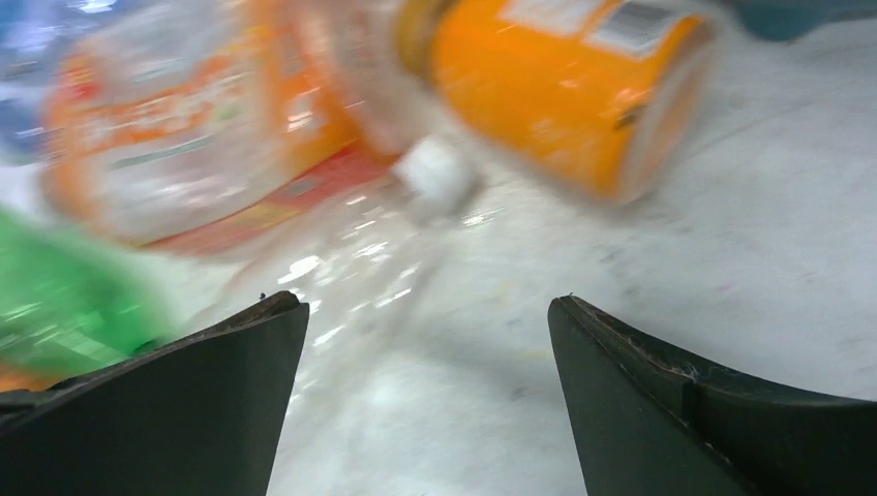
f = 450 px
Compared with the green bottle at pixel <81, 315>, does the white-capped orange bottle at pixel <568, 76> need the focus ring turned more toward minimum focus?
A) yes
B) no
A
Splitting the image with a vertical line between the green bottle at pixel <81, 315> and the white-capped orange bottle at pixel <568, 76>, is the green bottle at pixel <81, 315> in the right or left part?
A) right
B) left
B
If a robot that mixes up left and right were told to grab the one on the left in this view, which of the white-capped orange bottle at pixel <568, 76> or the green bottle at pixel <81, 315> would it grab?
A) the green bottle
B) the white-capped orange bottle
B
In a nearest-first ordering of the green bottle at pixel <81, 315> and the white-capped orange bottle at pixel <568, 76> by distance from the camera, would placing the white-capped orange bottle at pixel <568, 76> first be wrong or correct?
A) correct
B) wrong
A
